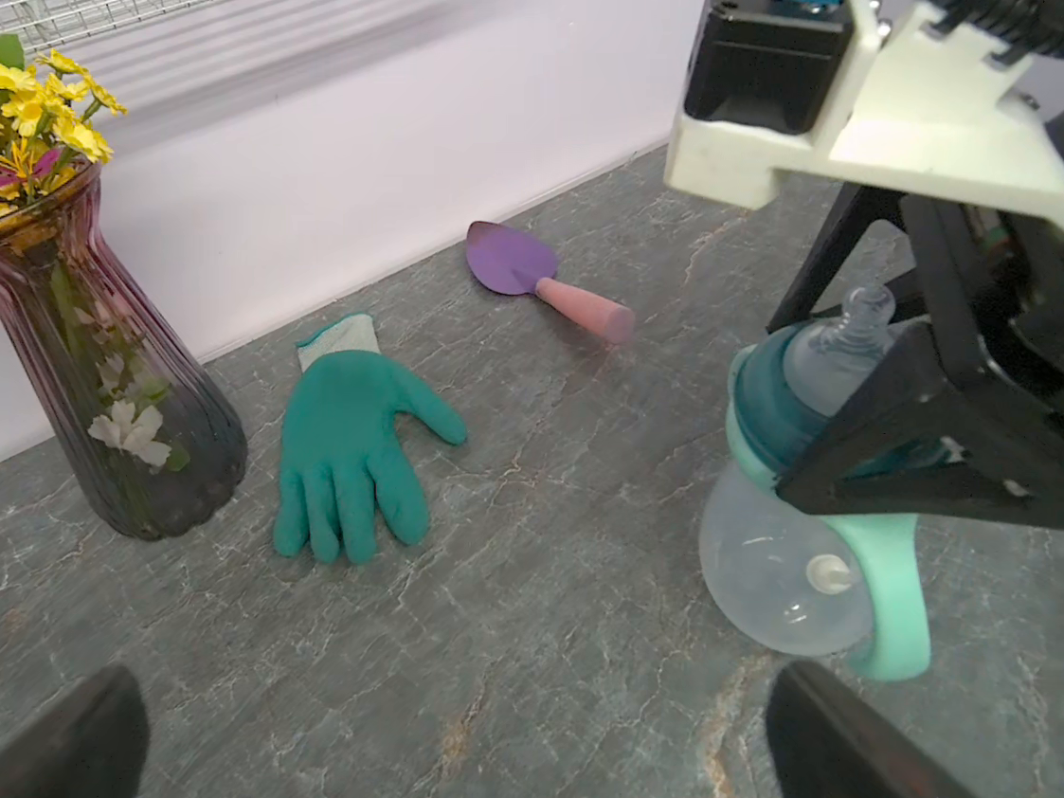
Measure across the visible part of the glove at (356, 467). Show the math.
Actual size: about 13.8 cm
Edges: (318, 560), (400, 364)
Size in the image = sqrt((400 - 318)^2 + (560 - 364)^2) = 212 px
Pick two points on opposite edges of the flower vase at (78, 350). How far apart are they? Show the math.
Actual size: about 20.5 cm
Edges: (3, 216), (182, 532)
Size in the image = sqrt((182 - 3)^2 + (532 - 216)^2) = 363 px
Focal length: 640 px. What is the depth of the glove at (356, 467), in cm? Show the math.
Distance = focal length * actual size / size in the image = 640 * 13.8 / 212 = 41.7 cm
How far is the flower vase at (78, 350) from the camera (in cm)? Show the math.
Distance = focal length * actual size / size in the image = 640 * 20.5 / 363 = 36.1 cm
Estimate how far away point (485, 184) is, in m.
0.645
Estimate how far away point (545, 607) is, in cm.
33.4
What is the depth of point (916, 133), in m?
0.149
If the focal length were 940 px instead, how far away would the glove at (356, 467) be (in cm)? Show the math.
Distance = focal length * actual size / size in the image = 940 * 13.8 / 212 = 61.2 cm
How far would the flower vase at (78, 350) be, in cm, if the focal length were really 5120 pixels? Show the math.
Distance = focal length * actual size / size in the image = 5120 * 20.5 / 363 = 289.1 cm
